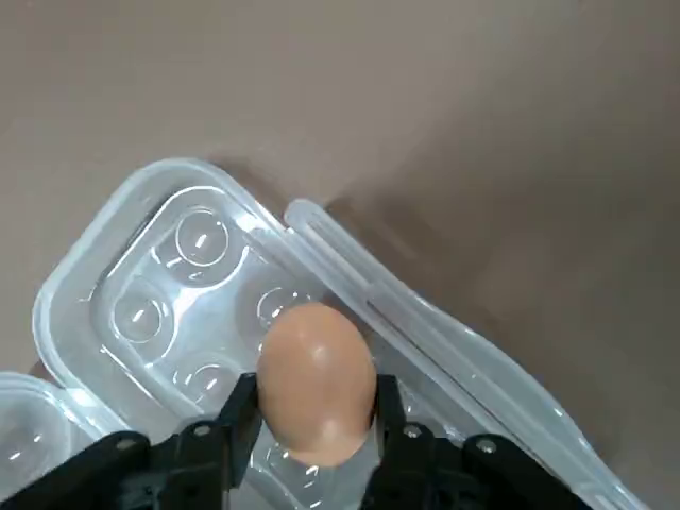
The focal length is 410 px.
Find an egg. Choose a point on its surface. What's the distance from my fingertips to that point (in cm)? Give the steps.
Where the fingertips would meet: at (319, 394), depth ≈ 15.6 cm
Egg: at (315, 366), depth ≈ 13.0 cm
Forward = object depth - fingertip depth = 13.0 - 15.6 = -2.6 cm
Right of the fingertips ≈ 0.0 cm
Down from the fingertips ≈ -1.7 cm
Total distance = √(forward² + right² + down²) = √((-2.6)² + 0.0² + (-1.7)²) = 3.1 cm
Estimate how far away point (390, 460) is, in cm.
9.1
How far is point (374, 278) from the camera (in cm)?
14.7
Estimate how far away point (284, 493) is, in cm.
18.4
